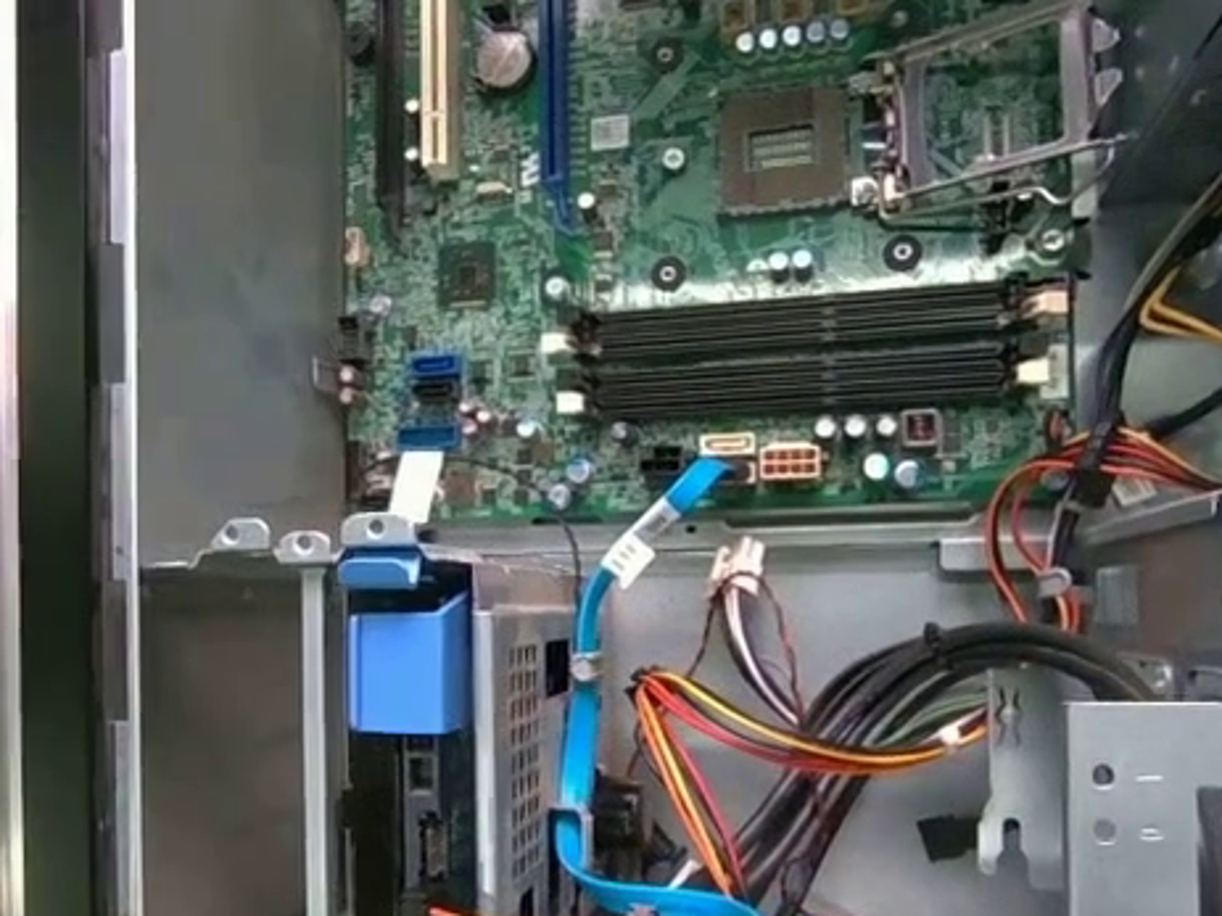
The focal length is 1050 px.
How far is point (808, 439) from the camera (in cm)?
33.6
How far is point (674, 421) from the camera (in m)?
0.349
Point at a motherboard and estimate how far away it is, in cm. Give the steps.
Location: (732, 204)
Edges: (347, 236), (1078, 236)
Size in pixels = 1078 - 347 = 731 px
Actual size ≈ 24.2 cm
Distance from the camera = focal length × actual size / size in pixels = 1050 × 24.2 / 731 = 34.8 cm
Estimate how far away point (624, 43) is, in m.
0.355
